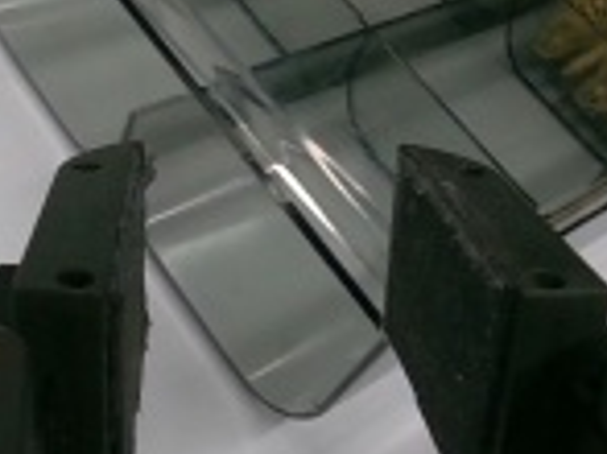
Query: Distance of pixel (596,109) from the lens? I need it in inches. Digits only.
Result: 9.1
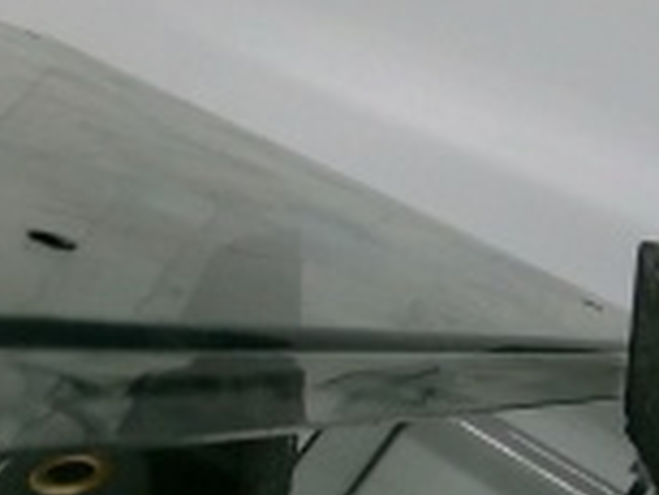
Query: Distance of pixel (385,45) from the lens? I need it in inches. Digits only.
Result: 10.8
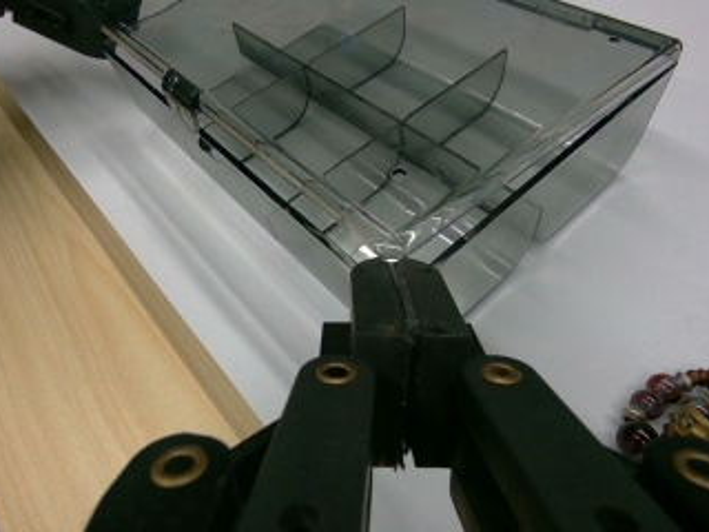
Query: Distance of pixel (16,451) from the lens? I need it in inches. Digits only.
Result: 6.7
